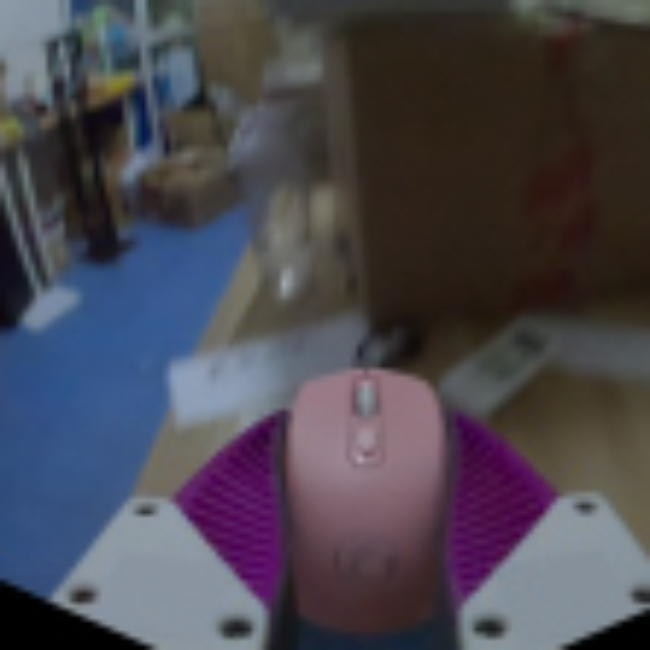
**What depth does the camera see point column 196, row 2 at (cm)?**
About 326.3 cm.

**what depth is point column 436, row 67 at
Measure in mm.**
About 389 mm.

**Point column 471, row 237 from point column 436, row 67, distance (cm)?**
About 17.0 cm.

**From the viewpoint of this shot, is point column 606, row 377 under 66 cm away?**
Yes.

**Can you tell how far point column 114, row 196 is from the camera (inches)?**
About 105.1 in.

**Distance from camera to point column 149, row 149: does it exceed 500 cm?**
No.

